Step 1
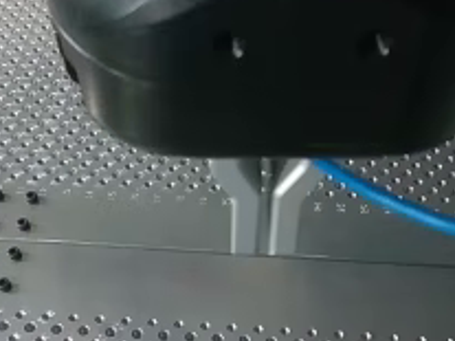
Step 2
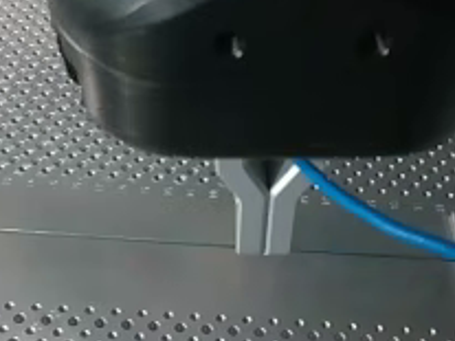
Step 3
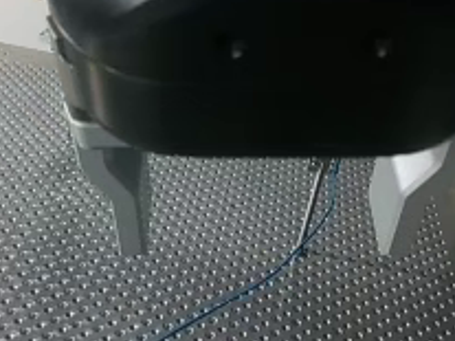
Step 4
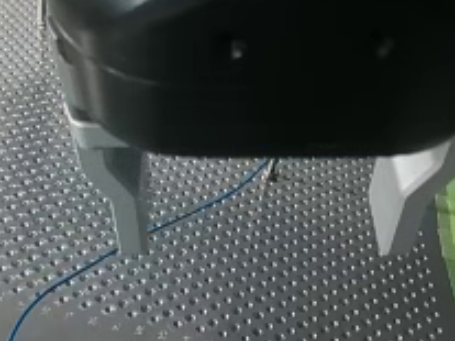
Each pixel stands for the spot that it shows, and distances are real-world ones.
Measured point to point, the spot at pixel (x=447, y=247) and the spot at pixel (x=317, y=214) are 14.4 centimetres apart.
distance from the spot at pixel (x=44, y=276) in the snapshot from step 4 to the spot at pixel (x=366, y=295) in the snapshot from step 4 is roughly 30.1 centimetres
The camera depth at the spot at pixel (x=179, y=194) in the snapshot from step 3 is 79.8 centimetres.
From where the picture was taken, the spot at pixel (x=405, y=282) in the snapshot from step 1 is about 52.5 centimetres away.
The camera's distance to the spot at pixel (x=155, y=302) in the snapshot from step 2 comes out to 50.5 centimetres.
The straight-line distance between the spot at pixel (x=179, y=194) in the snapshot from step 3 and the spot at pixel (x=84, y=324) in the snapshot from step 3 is 24.4 centimetres.
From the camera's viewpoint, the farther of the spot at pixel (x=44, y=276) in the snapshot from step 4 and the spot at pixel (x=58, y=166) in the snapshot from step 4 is the spot at pixel (x=58, y=166) in the snapshot from step 4.
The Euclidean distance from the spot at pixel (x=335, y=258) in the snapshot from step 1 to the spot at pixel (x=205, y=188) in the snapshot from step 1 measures 13.0 centimetres.
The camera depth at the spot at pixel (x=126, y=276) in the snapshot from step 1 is 52.1 centimetres.
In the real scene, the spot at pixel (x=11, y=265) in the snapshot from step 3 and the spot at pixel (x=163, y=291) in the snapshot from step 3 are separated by 15.0 centimetres, point to point.
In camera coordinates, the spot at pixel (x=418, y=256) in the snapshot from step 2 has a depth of 55.3 centimetres.
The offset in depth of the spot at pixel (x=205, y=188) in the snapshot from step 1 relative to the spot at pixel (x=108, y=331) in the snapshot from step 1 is 10.0 centimetres.
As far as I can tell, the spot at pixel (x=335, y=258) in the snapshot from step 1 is 54.0 centimetres from the camera.
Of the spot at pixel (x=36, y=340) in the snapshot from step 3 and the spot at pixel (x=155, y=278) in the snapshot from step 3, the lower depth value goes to the spot at pixel (x=36, y=340) in the snapshot from step 3.
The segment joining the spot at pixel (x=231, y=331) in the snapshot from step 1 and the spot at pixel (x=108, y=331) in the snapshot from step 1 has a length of 9.2 centimetres.
